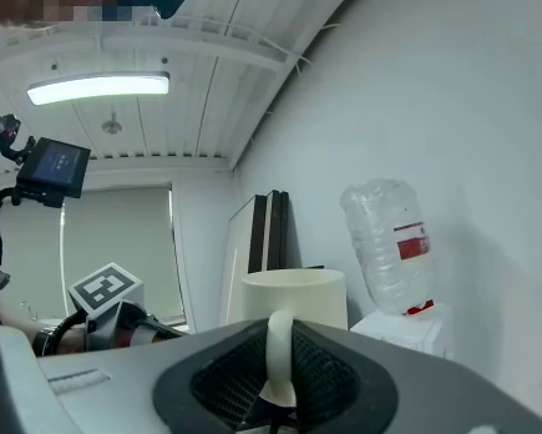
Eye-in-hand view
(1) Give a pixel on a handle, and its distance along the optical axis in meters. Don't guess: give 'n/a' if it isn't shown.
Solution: (279, 354), 0.09m
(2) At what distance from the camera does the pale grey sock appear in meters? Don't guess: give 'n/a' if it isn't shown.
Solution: n/a
